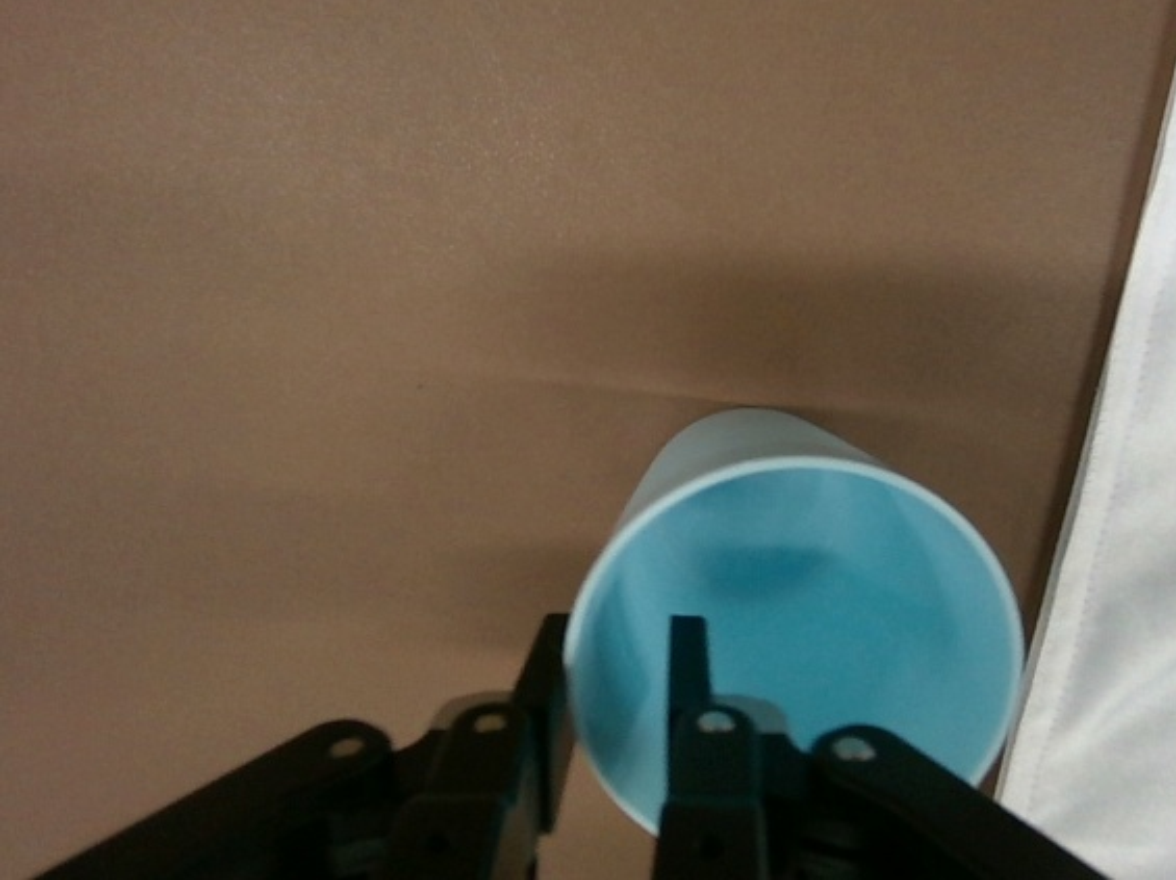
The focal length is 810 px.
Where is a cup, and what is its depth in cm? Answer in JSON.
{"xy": [858, 604], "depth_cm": 19.1}
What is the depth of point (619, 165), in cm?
19.8
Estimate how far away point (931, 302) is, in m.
0.206
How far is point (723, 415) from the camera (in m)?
0.205
